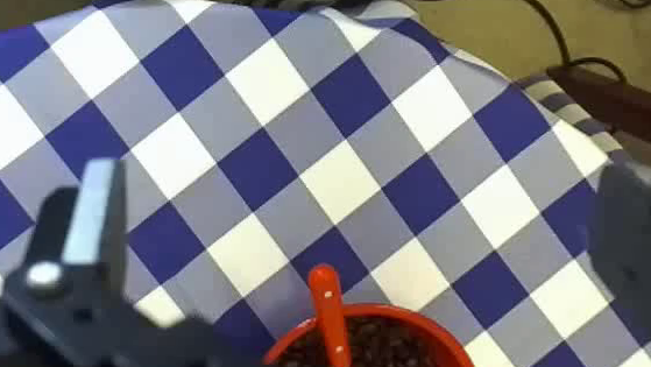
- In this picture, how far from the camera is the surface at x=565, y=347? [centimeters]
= 66.5
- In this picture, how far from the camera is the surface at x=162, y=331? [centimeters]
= 9.7
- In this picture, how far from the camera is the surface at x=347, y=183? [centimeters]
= 60.6
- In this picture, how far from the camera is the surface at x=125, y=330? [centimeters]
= 10.2
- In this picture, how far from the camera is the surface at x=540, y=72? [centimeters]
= 142.1
